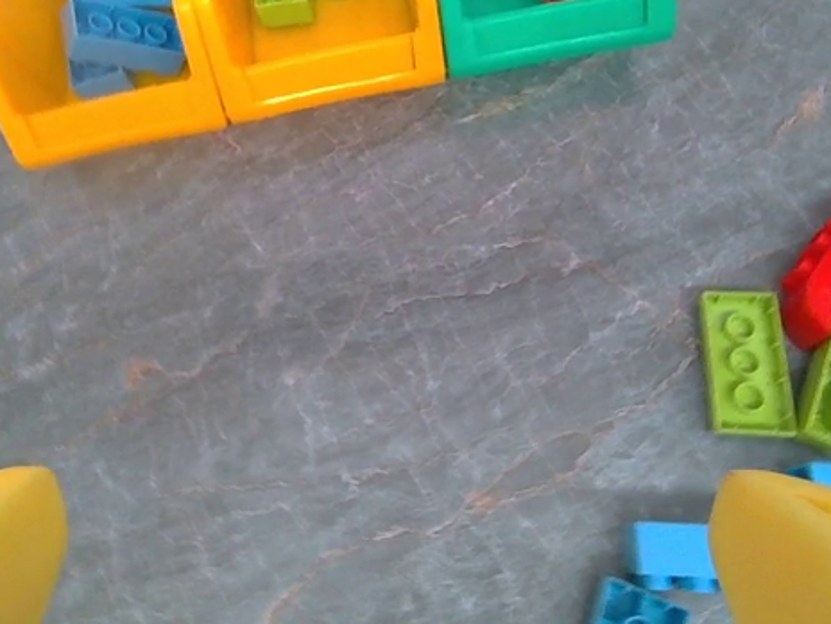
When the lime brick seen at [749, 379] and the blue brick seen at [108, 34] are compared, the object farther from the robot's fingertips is the blue brick.
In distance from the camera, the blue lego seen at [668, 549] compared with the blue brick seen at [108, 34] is closer.
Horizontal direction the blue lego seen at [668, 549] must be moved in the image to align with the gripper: left.
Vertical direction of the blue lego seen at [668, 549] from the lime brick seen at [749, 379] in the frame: down
